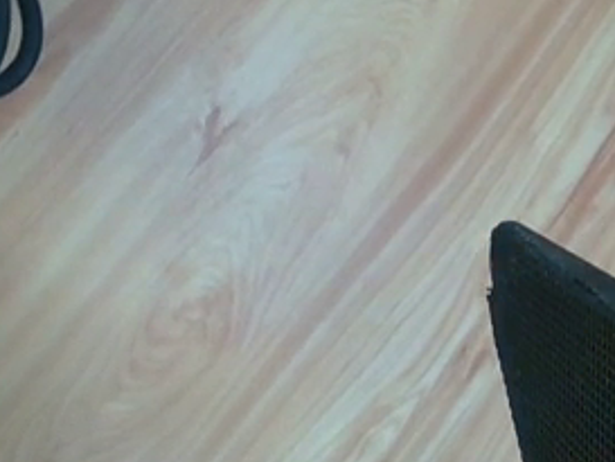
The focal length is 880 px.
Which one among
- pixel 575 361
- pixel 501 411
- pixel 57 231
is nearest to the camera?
pixel 575 361

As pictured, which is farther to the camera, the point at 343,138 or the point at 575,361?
the point at 343,138

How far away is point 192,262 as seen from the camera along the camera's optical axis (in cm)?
32.3

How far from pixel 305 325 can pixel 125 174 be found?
8.9 centimetres

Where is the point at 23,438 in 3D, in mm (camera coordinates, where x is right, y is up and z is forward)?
(-97, -70, 302)

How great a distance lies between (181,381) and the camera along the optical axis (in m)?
0.323

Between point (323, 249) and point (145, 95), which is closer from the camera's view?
point (145, 95)

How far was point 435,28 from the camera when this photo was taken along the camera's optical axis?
1.175ft

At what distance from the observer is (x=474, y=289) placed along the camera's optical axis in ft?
1.205

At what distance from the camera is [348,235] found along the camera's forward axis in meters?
0.346

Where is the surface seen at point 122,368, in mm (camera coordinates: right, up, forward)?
(-66, -48, 315)

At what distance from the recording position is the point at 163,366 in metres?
0.320

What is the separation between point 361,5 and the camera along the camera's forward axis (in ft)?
1.134

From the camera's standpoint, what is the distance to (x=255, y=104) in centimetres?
33.0

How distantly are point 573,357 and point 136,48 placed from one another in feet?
0.764

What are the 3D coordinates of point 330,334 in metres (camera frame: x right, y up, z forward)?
(0.008, -0.039, 0.344)

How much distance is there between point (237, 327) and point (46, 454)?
80 mm

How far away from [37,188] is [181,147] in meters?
0.054

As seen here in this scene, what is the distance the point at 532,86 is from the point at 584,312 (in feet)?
0.917

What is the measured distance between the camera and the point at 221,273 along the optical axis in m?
0.327

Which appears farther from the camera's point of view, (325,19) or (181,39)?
(325,19)

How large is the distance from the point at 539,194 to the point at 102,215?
0.601 ft

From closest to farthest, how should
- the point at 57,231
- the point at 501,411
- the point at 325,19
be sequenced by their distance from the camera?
the point at 57,231 → the point at 325,19 → the point at 501,411
